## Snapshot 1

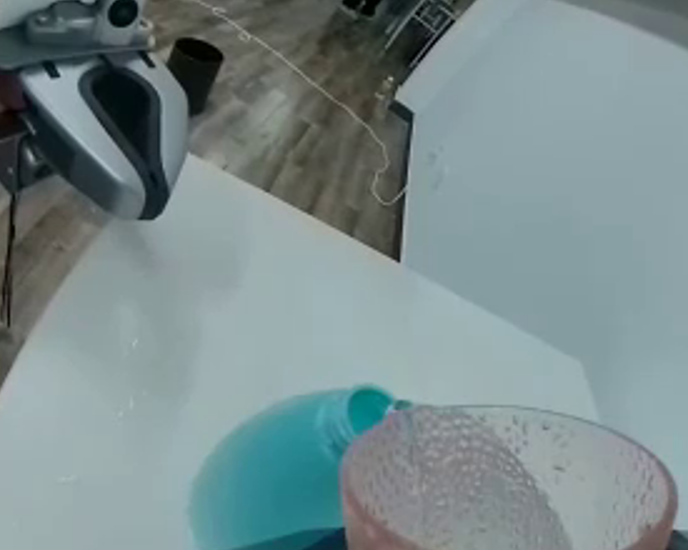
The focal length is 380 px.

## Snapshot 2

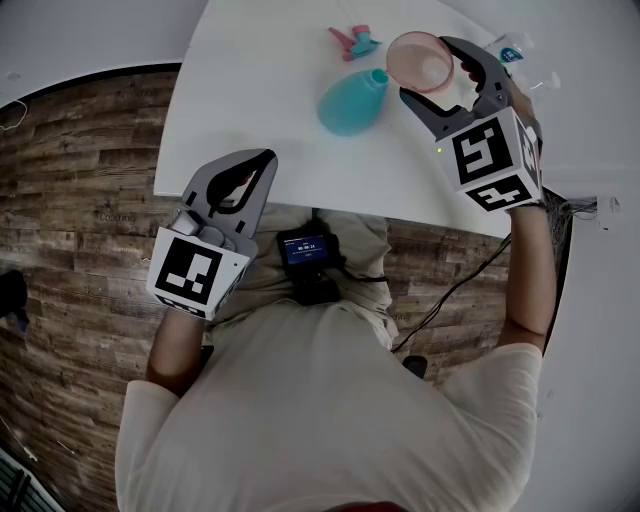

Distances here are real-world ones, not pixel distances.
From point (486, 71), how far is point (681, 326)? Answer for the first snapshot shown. Approx. 85.2 inches
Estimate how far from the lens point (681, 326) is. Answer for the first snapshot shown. Approx. 16.6 inches
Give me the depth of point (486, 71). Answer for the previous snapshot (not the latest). Approx. 83.3 inches
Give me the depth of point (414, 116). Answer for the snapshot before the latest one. Approx. 121.2 inches
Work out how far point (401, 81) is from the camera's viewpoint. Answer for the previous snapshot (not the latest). Approx. 145.3 inches
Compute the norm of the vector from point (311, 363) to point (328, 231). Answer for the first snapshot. Approx. 6.5 inches
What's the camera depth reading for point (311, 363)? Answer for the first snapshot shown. Approx. 12.0 inches
